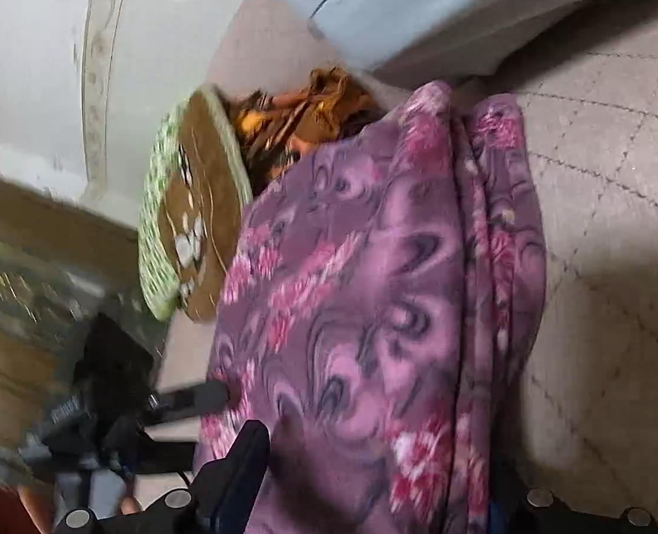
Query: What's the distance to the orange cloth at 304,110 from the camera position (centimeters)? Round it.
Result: around 33 cm
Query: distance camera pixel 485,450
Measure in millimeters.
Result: around 76 mm
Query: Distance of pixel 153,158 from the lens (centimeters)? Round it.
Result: around 70 cm
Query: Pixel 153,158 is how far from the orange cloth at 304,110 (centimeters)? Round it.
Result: around 51 cm
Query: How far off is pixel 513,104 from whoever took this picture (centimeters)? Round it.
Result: around 15 cm
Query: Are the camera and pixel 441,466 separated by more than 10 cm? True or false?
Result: false
